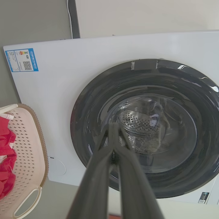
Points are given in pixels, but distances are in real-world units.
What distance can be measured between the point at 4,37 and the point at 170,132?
0.612 meters

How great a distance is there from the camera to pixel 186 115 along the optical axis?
42.9cm

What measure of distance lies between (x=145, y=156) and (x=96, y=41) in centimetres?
40.1

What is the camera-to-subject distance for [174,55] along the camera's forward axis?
1.236 feet

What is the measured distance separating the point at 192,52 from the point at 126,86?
0.187m

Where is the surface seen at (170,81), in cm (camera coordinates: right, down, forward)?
(16.1, -7.4, 39.2)

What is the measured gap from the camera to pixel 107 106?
1.517ft

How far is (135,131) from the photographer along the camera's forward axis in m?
0.512

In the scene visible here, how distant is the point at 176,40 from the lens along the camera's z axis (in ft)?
1.200

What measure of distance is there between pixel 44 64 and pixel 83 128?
220 mm

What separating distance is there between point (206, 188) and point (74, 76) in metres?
0.598

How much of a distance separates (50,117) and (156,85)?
0.357m

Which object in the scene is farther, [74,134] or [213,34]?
[74,134]

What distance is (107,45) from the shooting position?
15.67 inches

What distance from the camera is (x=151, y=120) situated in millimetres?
486

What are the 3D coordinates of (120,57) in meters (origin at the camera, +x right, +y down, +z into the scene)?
(0.029, -0.136, 0.402)

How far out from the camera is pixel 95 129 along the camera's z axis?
482mm

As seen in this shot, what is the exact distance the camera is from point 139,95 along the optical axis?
1.477 ft

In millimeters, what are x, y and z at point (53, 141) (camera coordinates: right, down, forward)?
(-204, 118, 556)
